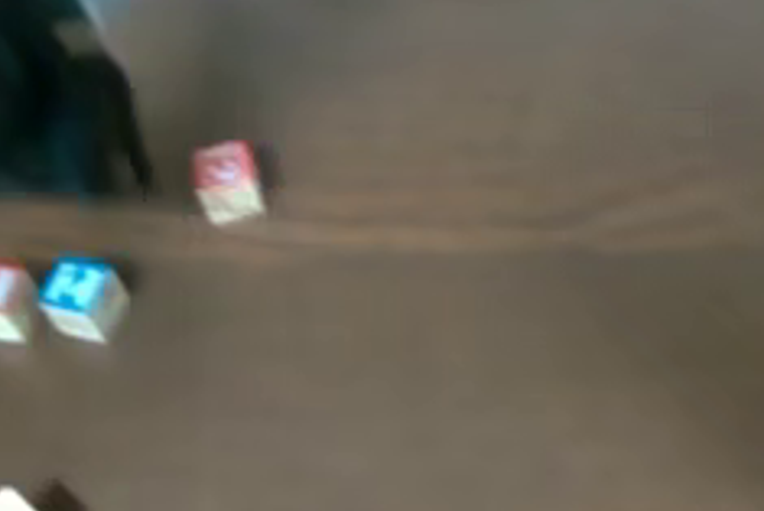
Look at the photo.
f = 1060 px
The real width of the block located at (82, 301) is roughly 4.2 centimeters.
